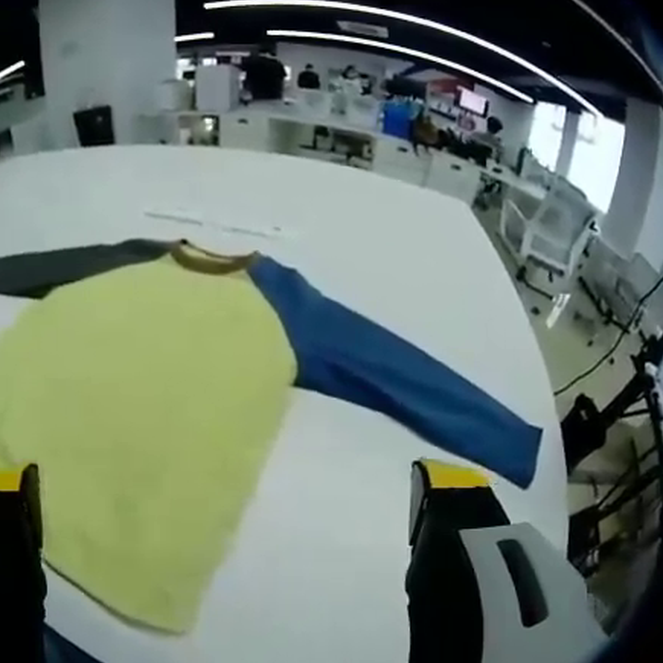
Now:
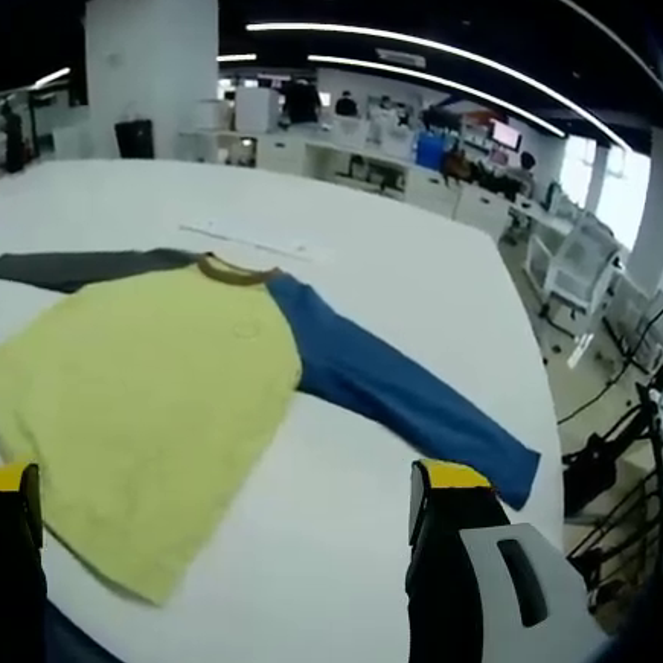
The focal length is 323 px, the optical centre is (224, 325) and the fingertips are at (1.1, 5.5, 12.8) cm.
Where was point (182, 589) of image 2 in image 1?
[196, 612]
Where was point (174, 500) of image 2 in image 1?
[175, 520]
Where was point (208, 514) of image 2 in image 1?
[212, 529]
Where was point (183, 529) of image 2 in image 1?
[189, 551]
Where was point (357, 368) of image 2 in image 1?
[351, 354]
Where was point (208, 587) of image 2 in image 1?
[222, 607]
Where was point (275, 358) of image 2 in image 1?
[266, 352]
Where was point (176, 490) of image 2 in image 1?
[175, 508]
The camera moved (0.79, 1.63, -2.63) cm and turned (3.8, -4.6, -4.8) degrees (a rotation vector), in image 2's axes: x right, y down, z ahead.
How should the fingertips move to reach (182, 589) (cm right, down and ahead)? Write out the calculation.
Match in image 1: (196, 612)
Lens distortion: too large to triangulate
Estimated depth ≈ 16.8 cm
Right of the camera ≈ -2.9 cm
Down from the camera ≈ 18.5 cm
From the fingertips = (right, down, depth) − fingertips = (-2.9, 18.5, 16.8) − (1.1, 5.5, 12.8) = (-4.0, 13.0, 4.0) cm
Between the fingers? no
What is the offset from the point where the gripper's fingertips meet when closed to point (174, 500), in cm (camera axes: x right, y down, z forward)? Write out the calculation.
Match in image 1: (175, 520)
Lens distortion: too large to triangulate
Estimated depth ≈ 21.9 cm
Right of the camera ≈ -3.8 cm
Down from the camera ≈ 13.4 cm
From the fingertips = (right, down, depth) − fingertips = (-3.8, 13.4, 21.9) − (1.1, 5.5, 12.8) = (-4.9, 7.9, 9.1) cm
Between the fingers? no
